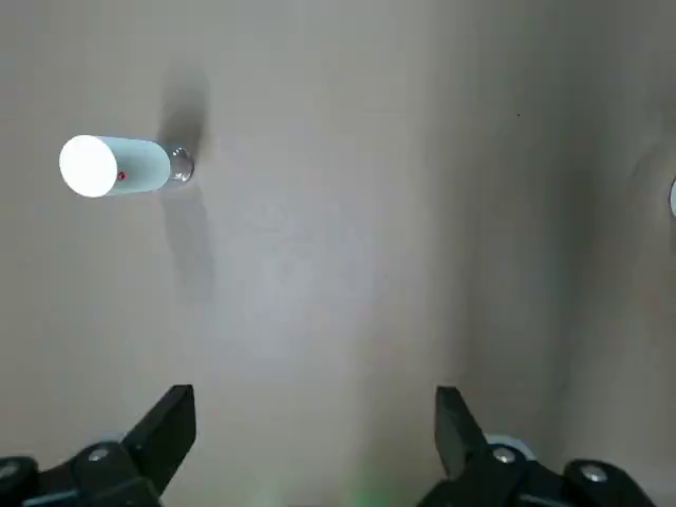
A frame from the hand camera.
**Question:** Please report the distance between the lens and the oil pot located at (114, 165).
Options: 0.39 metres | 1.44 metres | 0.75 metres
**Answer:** 0.39 metres

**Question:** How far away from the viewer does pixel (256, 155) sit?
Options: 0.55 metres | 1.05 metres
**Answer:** 0.55 metres

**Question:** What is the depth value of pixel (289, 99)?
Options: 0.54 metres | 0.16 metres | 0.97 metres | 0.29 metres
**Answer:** 0.54 metres

